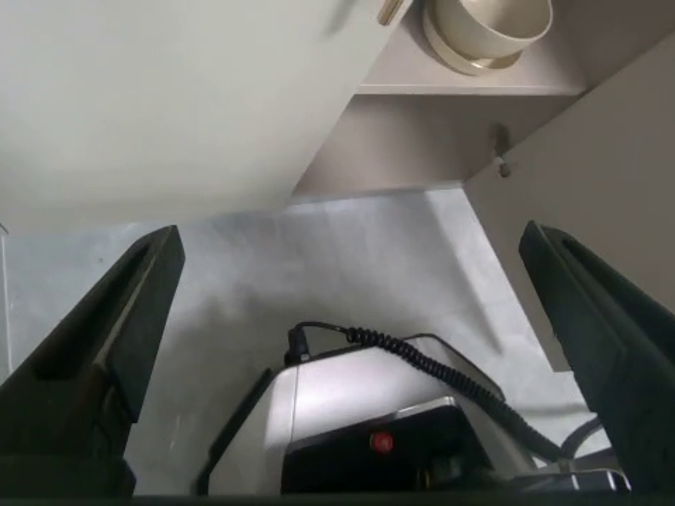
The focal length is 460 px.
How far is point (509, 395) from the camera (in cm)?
94.5
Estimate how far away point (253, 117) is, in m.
0.482
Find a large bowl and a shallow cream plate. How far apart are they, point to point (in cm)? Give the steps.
Large bowl: at (495, 35), depth ≈ 49.9 cm
Shallow cream plate: at (470, 65), depth ≈ 53.8 cm
Difference in the image plane ≈ 2.2 cm
Depth difference = 53.8 - 49.9 = 3.9 cm
Distance = √(difference in the image plane² + depth difference²) = √(2.2² + 3.9²) = 4.5 cm
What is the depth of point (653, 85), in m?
0.549
